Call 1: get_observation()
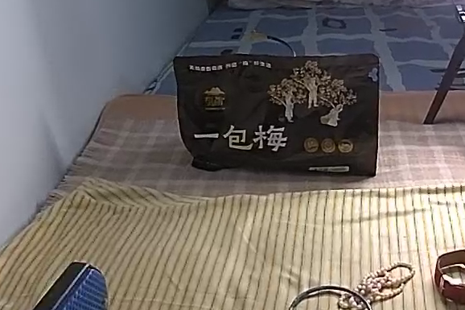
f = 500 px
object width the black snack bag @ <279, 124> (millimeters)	137
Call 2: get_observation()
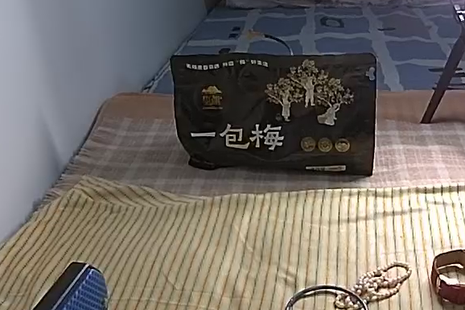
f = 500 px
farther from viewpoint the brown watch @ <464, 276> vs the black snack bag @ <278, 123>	black snack bag
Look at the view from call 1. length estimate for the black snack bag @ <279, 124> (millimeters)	238
